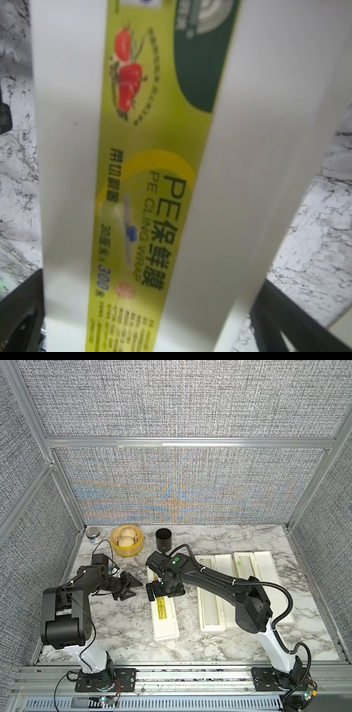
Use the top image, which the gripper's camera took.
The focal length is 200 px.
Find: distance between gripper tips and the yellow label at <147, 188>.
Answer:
Around 58 millimetres, I'd say.
